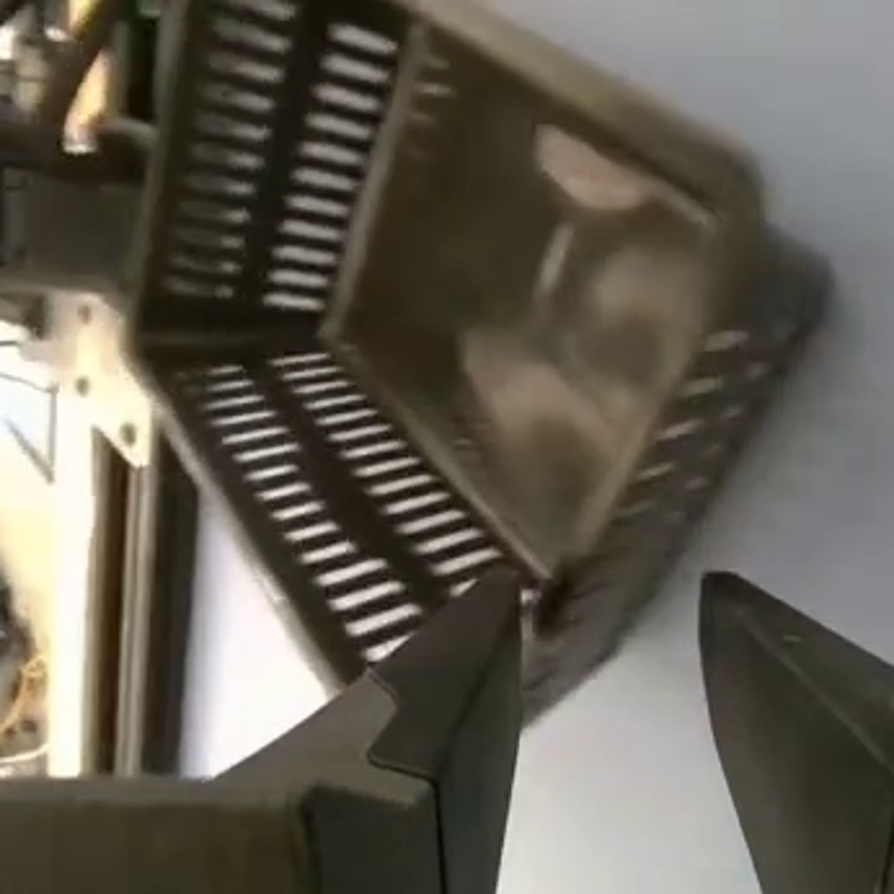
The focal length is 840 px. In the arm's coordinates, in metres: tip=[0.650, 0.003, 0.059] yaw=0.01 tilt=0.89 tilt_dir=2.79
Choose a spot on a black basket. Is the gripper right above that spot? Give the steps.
Black basket: pixel (494, 391)
Going straight down, the gripper lands at: (814, 573)
Offset right in the image ≈ -0.062 m
Offset up in the image ≈ 0.032 m
Image right, in the arm's axes = (cos(yaw), sin(yaw)) = (cos(0.01), sin(0.01)) = (1.000, 0.010)
Image up, in the arm's axes = (-sin(yaw), cos(yaw)) = (-0.010, 1.000)
Move = offset right · image right + offset up · image up = -0.062 · (1.000, 0.010) + 0.032 · (-0.010, 1.000) = (-0.062, 0.031) m
Target = tip + move = (0.650, 0.003) + (-0.062, 0.031) = (0.588, 0.034) m
Distance to move = √((-0.062)² + 0.031²) = 0.069 m
Lined up (within 0.02 m)? 0.069 ≥ 0.02, so no
